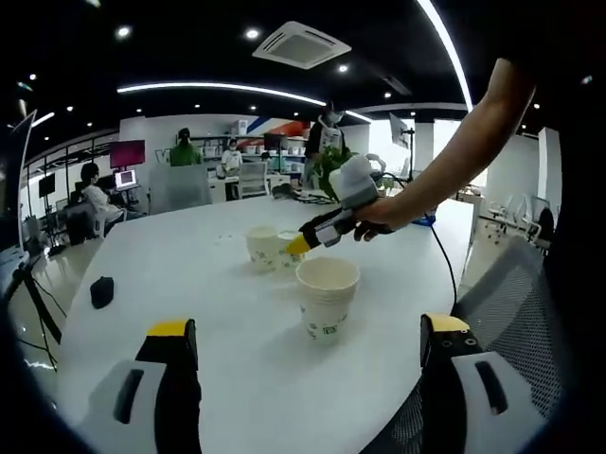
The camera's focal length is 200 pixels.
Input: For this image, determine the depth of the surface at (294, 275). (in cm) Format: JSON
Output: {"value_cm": 38.8}
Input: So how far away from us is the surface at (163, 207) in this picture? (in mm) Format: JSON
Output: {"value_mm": 1058}
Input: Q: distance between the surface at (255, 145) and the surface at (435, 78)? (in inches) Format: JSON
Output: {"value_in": 196.0}
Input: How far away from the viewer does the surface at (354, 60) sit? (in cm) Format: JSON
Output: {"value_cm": 265.0}
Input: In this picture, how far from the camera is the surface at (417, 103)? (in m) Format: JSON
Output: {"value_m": 3.922}
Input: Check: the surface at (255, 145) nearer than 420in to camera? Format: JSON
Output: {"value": true}
